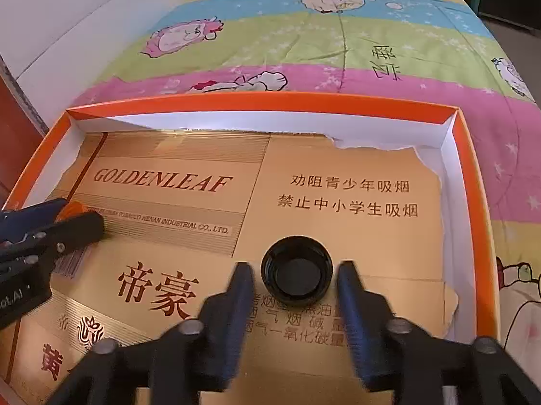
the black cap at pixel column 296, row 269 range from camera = 12.2 cm
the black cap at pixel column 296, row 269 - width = 3.0 cm
